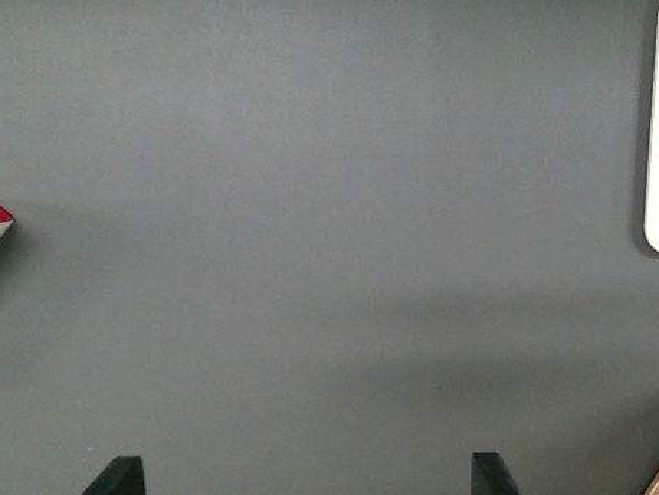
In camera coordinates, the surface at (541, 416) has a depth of 59 cm.
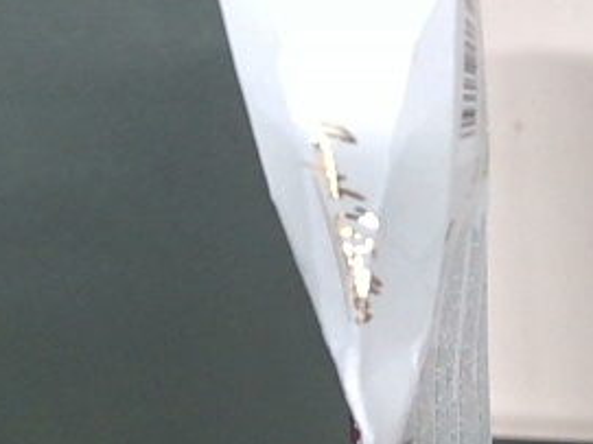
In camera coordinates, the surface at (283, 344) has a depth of 39 cm.
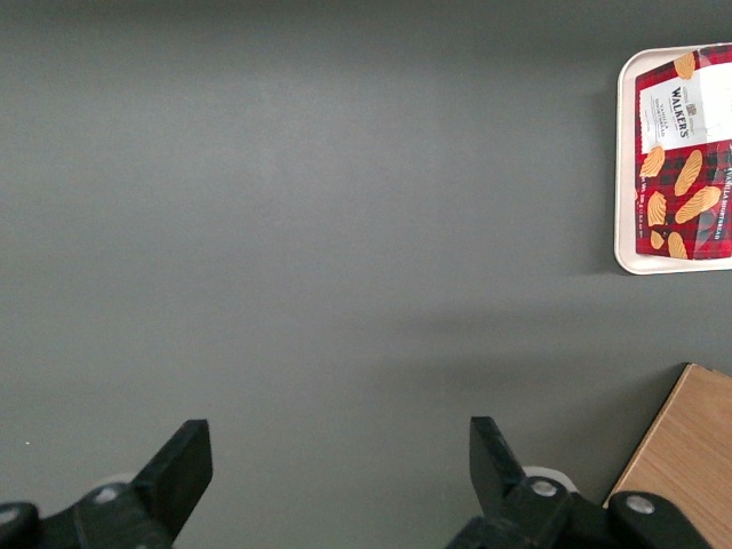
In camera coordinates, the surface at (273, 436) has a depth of 61 cm.
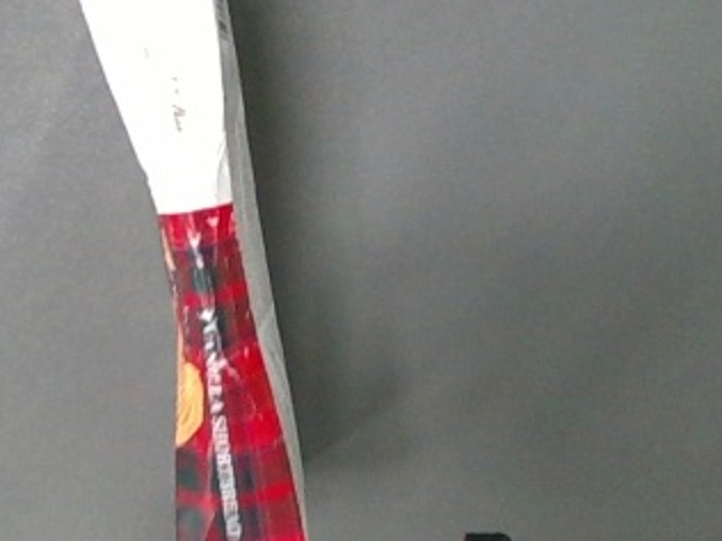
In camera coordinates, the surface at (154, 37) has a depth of 23 cm.
